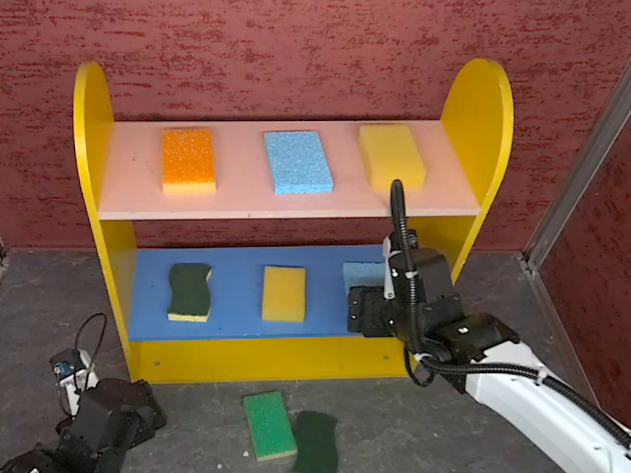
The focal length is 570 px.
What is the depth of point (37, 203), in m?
1.19
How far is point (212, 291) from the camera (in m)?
0.98
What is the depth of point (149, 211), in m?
0.71
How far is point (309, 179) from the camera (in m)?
0.74
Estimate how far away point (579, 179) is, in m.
1.09
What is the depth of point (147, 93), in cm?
97.3
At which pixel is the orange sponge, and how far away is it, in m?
(189, 163), 0.746 m
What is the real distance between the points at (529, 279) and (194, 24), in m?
0.88
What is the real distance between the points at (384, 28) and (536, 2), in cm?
22.8
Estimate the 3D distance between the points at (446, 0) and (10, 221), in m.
0.92
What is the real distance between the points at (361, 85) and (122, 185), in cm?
46.8
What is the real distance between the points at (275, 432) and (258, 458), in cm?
5.3
